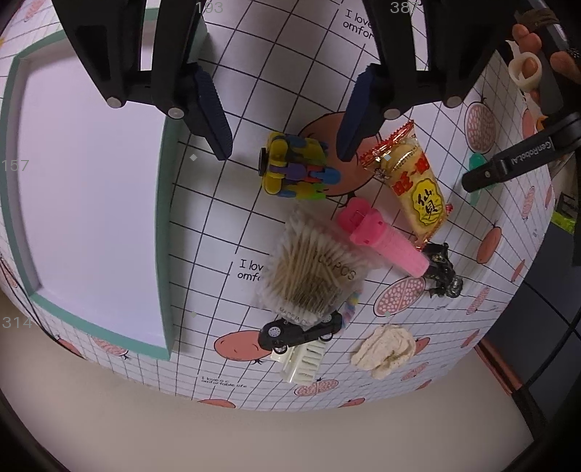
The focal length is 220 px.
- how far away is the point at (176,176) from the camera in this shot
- 0.142 m
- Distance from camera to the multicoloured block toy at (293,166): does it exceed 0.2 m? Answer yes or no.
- no
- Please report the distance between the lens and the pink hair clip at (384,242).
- 0.156 m
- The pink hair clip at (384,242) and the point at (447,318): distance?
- 0.280 m
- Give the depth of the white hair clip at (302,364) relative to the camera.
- 0.178 m
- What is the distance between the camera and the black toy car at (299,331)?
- 0.169 m
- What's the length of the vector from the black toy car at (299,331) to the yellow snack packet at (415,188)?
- 0.146 m
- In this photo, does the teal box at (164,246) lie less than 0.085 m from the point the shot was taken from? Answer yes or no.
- no
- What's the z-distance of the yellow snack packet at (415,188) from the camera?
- 0.144 m
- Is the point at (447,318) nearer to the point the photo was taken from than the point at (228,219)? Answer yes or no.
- no
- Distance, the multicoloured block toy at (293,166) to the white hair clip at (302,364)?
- 0.179 m
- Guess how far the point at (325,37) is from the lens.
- 0.119 m
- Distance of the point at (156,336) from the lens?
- 0.188 m
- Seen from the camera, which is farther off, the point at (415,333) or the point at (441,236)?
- the point at (415,333)
